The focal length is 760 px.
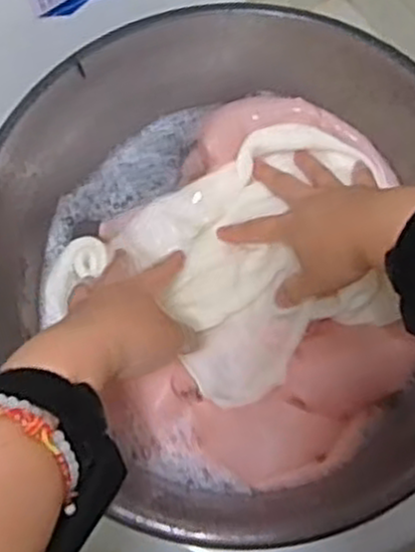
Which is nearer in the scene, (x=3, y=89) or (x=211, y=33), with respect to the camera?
(x=211, y=33)

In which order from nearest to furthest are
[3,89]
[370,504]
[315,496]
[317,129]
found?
[370,504] → [315,496] → [317,129] → [3,89]

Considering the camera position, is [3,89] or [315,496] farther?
[3,89]

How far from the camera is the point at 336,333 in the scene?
569mm

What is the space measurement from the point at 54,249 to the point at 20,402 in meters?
0.278

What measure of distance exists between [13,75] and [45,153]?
0.174m

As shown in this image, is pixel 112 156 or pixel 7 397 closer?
pixel 7 397

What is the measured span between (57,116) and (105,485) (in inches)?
11.42

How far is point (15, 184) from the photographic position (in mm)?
547

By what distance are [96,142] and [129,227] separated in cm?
7.4

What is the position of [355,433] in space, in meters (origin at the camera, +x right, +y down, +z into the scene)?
(0.107, 0.112, 0.560)

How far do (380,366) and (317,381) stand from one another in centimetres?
5.1

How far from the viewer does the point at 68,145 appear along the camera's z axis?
1.962 ft

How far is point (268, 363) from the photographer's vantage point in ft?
1.884

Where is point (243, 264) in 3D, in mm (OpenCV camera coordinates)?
(28, -10, 591)

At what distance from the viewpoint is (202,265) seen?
60.2cm

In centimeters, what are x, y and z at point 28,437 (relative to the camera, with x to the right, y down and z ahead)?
(-7.7, 6.8, 33.5)

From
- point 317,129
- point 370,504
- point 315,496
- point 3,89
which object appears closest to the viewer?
point 370,504

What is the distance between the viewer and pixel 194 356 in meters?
0.583

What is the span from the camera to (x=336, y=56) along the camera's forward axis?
571 mm

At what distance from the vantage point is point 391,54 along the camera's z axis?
54.1 centimetres

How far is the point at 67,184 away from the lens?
0.619 meters

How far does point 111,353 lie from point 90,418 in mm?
42
